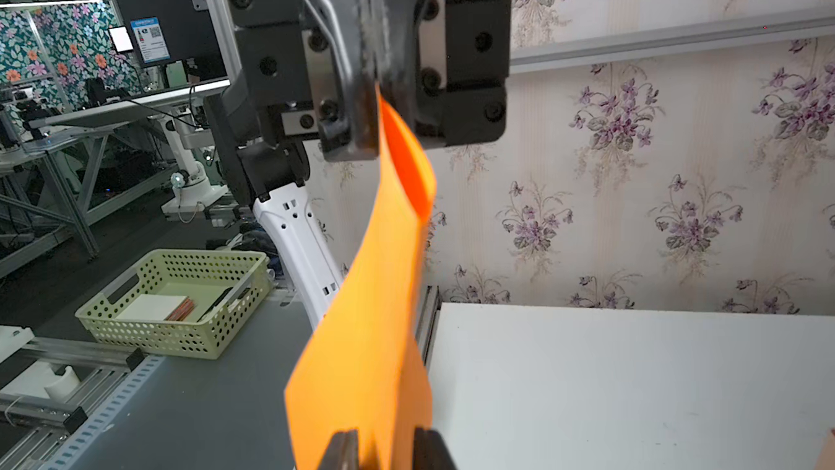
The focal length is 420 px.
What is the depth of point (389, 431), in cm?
8.3
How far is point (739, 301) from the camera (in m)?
0.69
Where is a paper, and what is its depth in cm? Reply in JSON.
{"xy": [153, 48], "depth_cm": 75.5}
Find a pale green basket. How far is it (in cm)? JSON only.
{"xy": [198, 275], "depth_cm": 91.3}
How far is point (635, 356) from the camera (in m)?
0.60
